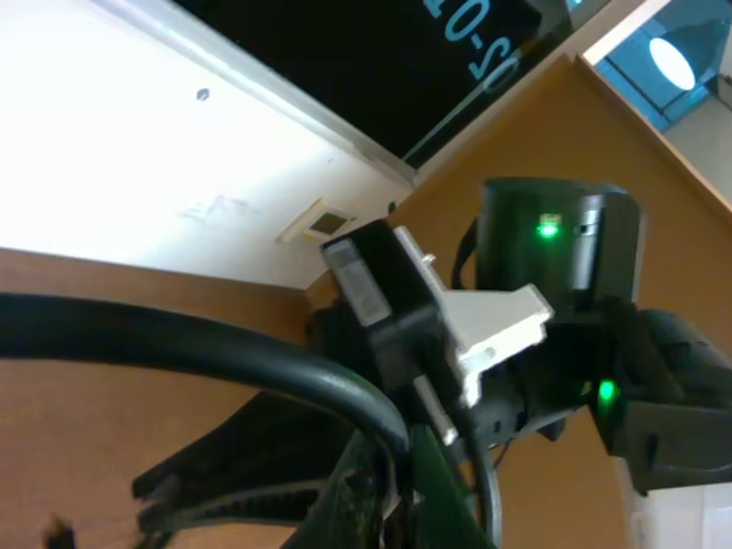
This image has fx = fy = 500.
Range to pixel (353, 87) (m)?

0.825 m

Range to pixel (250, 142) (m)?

0.747 m

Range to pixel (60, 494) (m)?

0.547 m

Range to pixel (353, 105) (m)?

0.864 m

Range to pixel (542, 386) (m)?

0.224 m

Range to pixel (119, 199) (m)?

0.715 m

